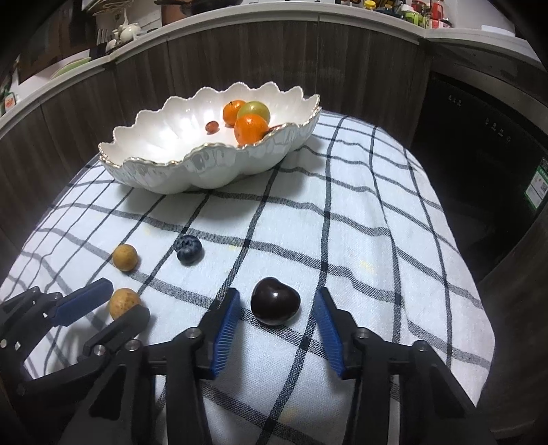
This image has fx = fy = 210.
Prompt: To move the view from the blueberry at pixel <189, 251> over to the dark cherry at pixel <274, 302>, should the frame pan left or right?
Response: right

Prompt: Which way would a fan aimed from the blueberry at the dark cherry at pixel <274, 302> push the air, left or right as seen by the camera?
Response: right

